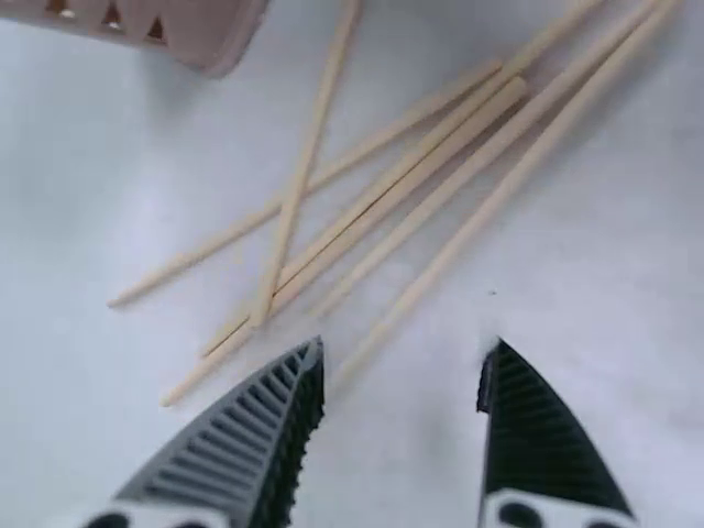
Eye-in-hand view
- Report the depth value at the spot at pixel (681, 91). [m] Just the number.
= 0.132
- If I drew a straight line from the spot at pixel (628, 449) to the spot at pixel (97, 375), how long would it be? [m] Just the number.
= 0.245
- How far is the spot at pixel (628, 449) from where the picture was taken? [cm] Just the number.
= 14.9
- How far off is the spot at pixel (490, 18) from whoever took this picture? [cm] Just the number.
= 15.2
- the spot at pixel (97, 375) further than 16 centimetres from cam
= yes
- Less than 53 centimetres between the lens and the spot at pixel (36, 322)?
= yes
